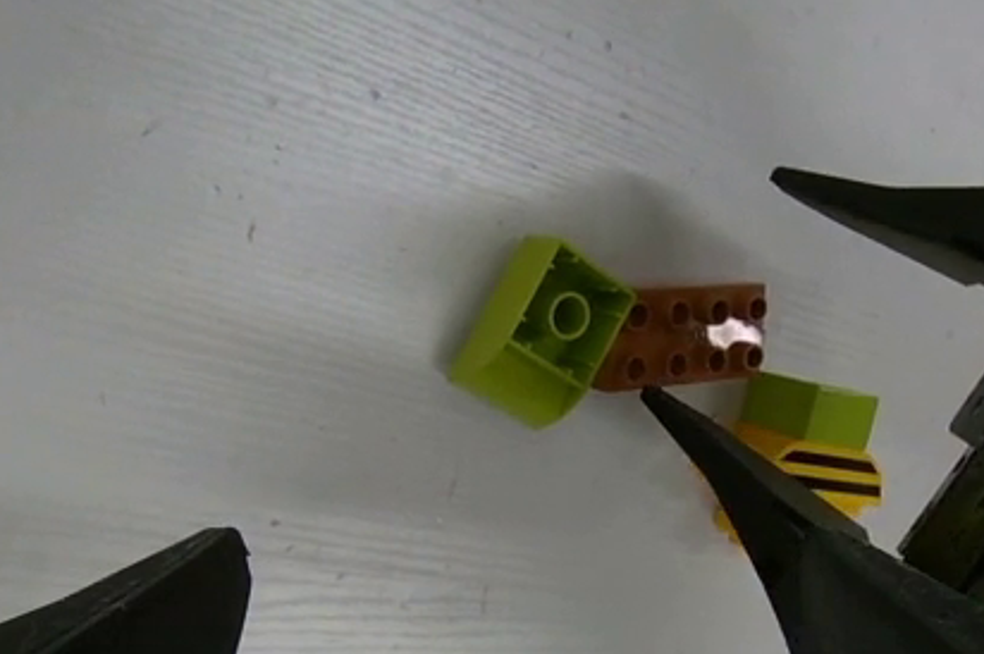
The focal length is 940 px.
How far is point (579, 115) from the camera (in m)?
0.269
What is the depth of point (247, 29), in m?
0.218
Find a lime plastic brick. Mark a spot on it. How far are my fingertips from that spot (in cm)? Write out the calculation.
Where the fingertips would meet: at (516, 549), depth ≈ 14.9 cm
Lime plastic brick: at (550, 325), depth ≈ 25.7 cm
Ahead = object depth − fingertip depth = 25.7 − 14.9 = 10.8 cm
Right of the fingertips ≈ 0.5 cm
Down from the fingertips ≈ -5.0 cm
Distance = √(ahead² + right² + down²) = √(10.8² + 0.5² + (-5.0)²) = 11.9 cm
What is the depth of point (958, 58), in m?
0.346
